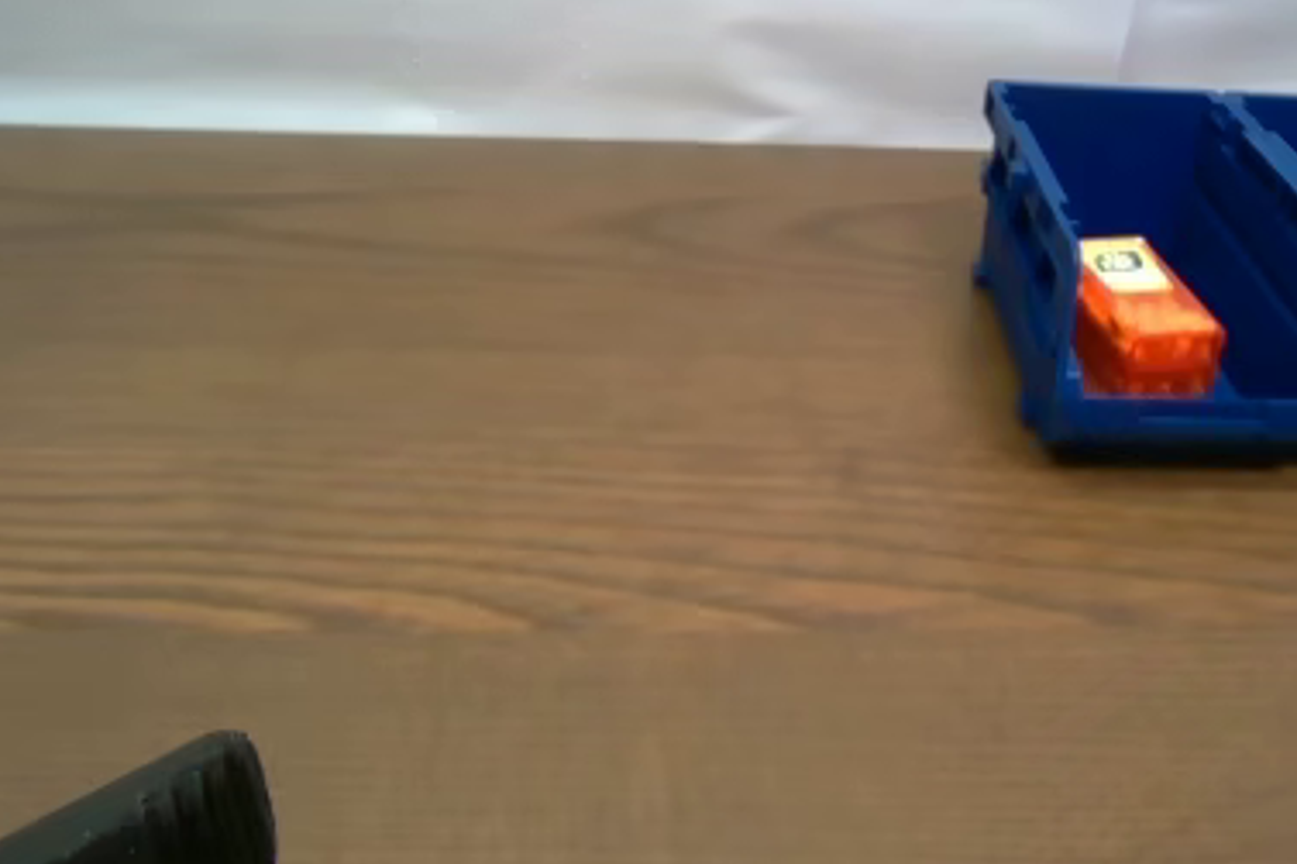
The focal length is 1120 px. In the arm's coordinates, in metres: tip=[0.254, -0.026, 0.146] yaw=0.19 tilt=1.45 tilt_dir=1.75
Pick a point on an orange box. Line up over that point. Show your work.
Orange box: pixel (1147, 332)
Spot straight below the gripper: below the picture
Error right in the picture ≈ 0.110 m
Error up in the picture ≈ 0.269 m
Picture right, in the arm's axes = (cos(yaw), sin(yaw)) = (cos(0.19), sin(0.19)) = (0.982, 0.189)
Picture up, in the arm's axes = (-sin(yaw), cos(yaw)) = (-0.189, 0.982)
Move = error right × picture right + error up × picture up = 0.110 × (0.982, 0.189) + 0.269 × (-0.189, 0.982) = (0.057, 0.285) m
Target = tip + move = (0.254, -0.026) + (0.057, 0.285) = (0.311, 0.259) m
Length of the move = √(0.057² + 0.285²) = 0.291 m
Already lined up (within 0.02 m)? 0.291 ≥ 0.02, so no
